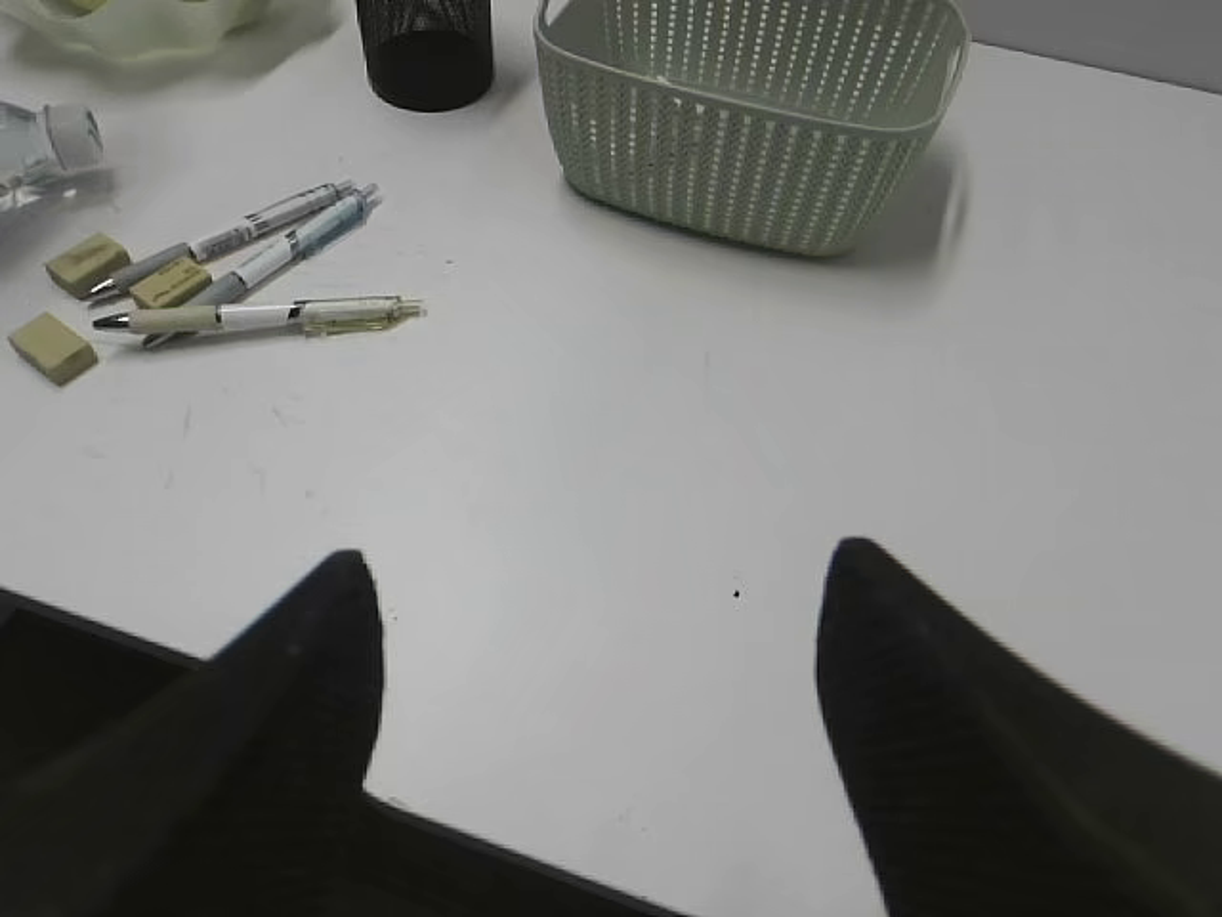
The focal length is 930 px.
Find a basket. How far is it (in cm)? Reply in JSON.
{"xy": [757, 123], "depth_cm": 42.9}
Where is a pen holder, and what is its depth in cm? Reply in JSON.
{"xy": [426, 46], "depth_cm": 53.2}
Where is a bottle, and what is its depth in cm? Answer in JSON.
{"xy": [48, 144], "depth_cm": 50.5}
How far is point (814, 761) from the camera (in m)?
0.33
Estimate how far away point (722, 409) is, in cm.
42.8
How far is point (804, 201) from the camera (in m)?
0.46
